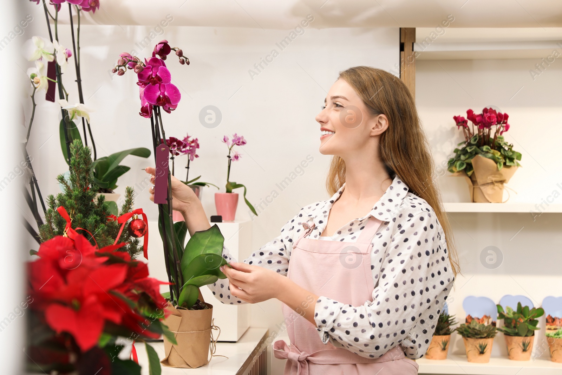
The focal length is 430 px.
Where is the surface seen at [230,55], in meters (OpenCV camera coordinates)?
(-0.18, -0.49, 1.59)

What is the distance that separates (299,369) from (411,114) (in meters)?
0.70

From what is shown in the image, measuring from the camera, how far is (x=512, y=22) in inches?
53.2

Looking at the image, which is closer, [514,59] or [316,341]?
[316,341]

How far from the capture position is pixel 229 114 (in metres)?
1.58

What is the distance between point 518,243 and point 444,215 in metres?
0.68

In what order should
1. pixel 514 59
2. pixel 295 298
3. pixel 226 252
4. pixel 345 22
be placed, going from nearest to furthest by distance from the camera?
pixel 295 298, pixel 226 252, pixel 345 22, pixel 514 59

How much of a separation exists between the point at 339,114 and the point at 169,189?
46 cm

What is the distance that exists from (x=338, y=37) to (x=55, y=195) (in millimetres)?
1089

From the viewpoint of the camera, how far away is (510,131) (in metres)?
1.65

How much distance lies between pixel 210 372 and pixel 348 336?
37 centimetres

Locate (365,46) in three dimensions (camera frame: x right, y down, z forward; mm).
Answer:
(303, -509, 1553)

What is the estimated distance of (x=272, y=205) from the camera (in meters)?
1.57

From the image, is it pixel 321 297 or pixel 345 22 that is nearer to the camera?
pixel 321 297

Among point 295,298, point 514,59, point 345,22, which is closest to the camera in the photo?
point 295,298

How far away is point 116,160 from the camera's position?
1395 mm

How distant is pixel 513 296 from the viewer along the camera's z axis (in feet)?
5.26

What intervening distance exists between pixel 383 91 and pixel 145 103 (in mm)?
591

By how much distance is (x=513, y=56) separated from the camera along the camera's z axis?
1.60 metres

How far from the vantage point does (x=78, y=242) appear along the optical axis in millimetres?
297

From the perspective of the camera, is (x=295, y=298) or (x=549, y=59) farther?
(x=549, y=59)

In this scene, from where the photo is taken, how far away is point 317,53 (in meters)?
1.57

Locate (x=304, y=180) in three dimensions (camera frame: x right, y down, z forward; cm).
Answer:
(9, -2, 157)
